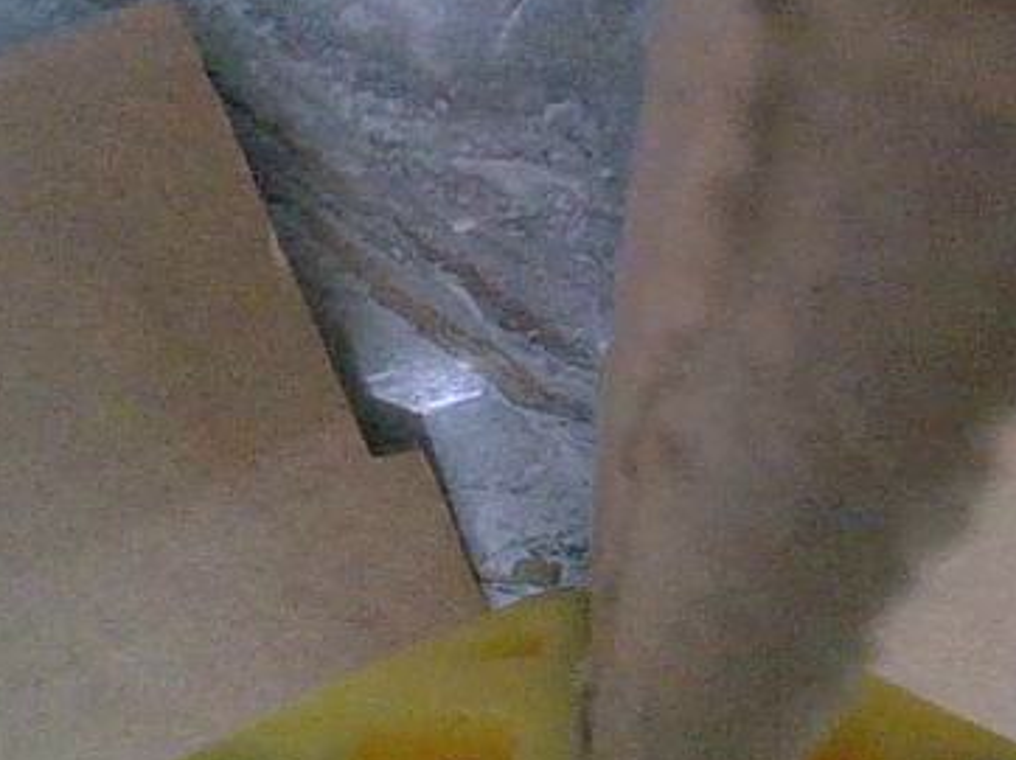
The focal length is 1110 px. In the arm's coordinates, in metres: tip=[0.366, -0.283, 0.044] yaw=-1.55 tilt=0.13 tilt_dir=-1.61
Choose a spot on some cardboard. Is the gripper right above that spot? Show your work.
Cardboard: pixel (18, 441)
Going straight down, the gripper lands at: (566, 467)
Offset right in the picture ≈ -0.047 m
Offset up in the picture ≈ 0.019 m
Picture right, in the arm's axes = (cos(yaw), sin(yaw)) = (cos(-1.55), sin(-1.55)) = (0.021, -1.000)
Picture up, in the arm's axes = (-sin(yaw), cos(yaw)) = (1.000, 0.021)
Move = offset right · picture right + offset up · picture up = -0.047 · (0.021, -1.000) + 0.019 · (1.000, 0.021) = (0.018, 0.047) m
Goal = tip + move = (0.366, -0.283) + (0.018, 0.047) = (0.384, -0.236) m
Distance to move = √(0.018² + 0.047²) = 0.050 m
Lined up (within 0.02 m)? 0.050 ≥ 0.02, so no
